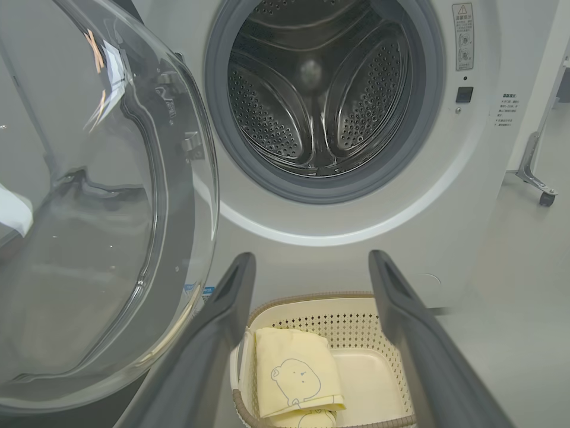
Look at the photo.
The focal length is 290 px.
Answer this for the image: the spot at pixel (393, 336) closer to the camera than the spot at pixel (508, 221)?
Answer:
yes
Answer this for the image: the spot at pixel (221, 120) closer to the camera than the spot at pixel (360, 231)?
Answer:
yes
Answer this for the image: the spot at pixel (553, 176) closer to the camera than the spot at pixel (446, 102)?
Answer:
no
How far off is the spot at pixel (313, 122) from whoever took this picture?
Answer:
approximately 77 cm
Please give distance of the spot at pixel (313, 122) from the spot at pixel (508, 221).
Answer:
approximately 74 cm
